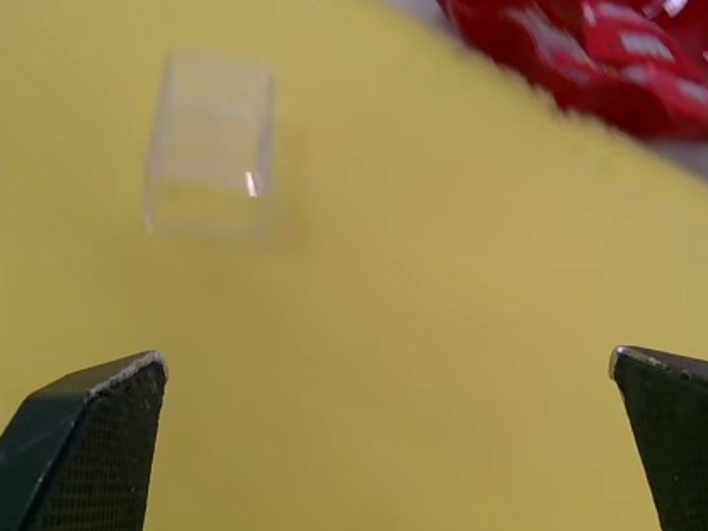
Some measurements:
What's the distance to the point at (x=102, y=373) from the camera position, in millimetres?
85 mm
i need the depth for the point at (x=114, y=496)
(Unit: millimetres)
75 mm
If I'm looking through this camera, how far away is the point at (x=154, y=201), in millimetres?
198 mm
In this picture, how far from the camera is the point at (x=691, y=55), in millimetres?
397 mm
